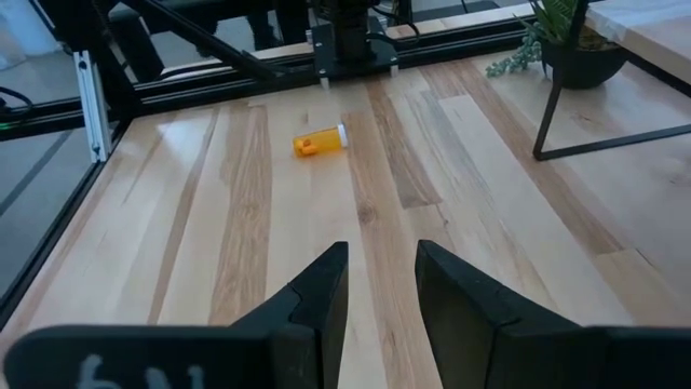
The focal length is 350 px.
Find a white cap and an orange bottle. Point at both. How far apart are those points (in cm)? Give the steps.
White cap: at (341, 128), depth ≈ 41.2 cm
Orange bottle: at (325, 141), depth ≈ 41.3 cm
Offset across the image ≈ 2.4 cm
Depth offset = 41.3 − 41.2 = 0.1 cm
Distance = √(offset across the image² + depth offset²) = √(2.4² + 0.1²) = 2.4 cm
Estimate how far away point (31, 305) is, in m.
0.32
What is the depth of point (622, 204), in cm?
31.0
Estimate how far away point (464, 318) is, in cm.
6.9
